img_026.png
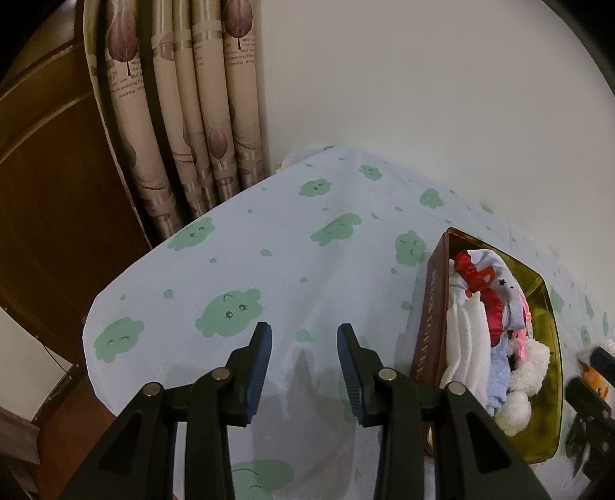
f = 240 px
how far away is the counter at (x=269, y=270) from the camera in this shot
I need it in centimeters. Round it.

24 centimeters

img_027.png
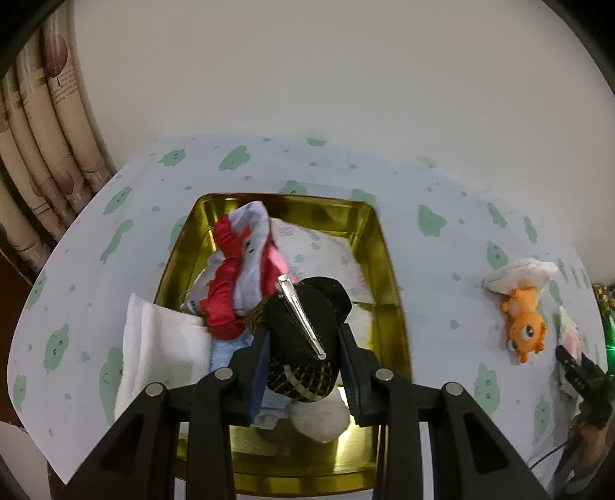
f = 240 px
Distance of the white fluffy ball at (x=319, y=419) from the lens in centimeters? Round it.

12 centimeters

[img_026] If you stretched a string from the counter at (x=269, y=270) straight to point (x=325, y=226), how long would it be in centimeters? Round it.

10 centimeters

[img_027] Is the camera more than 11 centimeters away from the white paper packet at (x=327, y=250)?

yes

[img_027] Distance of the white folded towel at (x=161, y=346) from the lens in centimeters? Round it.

11 centimeters

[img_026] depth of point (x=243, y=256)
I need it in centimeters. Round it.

25 centimeters

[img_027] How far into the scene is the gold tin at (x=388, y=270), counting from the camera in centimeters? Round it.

18 centimeters

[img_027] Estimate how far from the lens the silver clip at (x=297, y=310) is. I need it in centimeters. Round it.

11 centimeters

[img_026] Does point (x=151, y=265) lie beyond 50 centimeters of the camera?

no

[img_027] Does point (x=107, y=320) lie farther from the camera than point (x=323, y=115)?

no

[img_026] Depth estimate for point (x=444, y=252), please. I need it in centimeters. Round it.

21 centimeters

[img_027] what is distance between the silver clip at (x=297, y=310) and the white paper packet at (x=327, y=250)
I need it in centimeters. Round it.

10 centimeters

